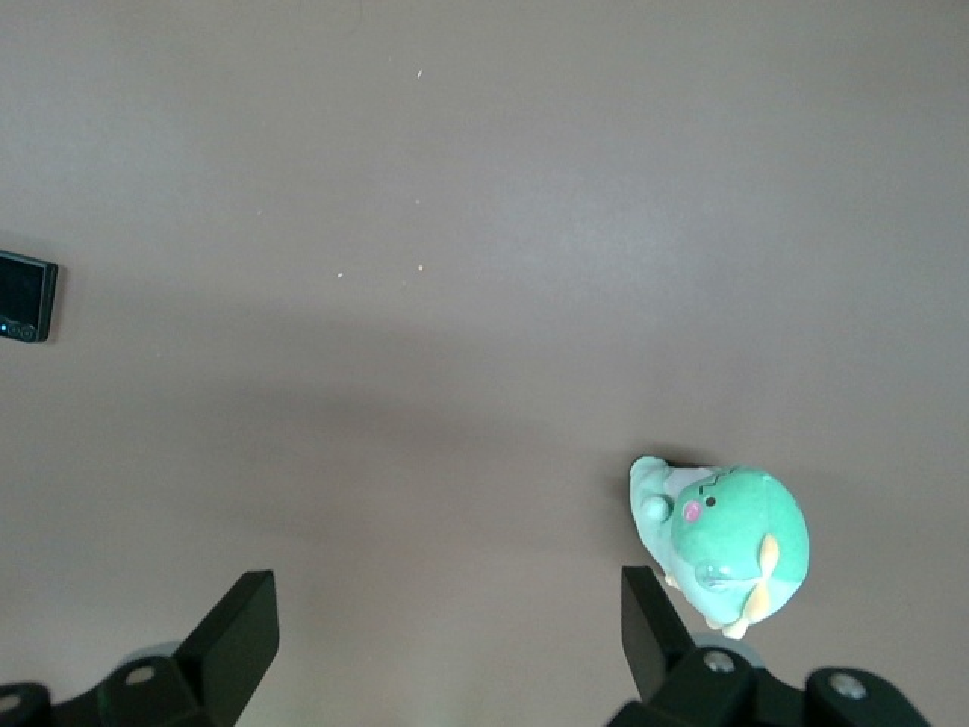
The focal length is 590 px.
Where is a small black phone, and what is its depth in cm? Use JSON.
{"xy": [28, 279], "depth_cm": 56.8}
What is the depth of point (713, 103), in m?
0.54
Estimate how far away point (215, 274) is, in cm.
57.8
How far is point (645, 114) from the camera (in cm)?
54.5
